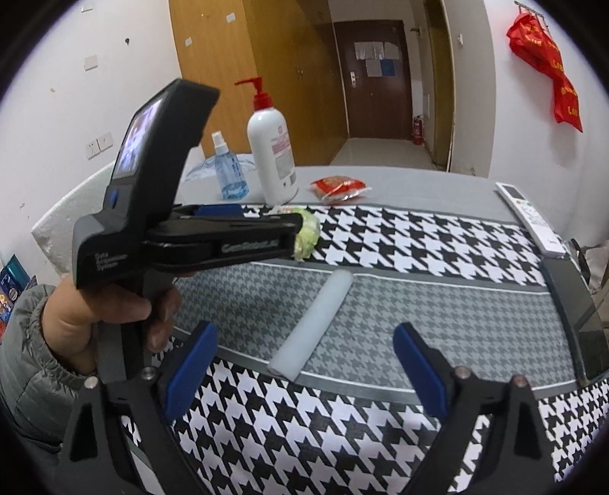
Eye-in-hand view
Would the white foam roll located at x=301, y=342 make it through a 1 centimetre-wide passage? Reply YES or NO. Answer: NO
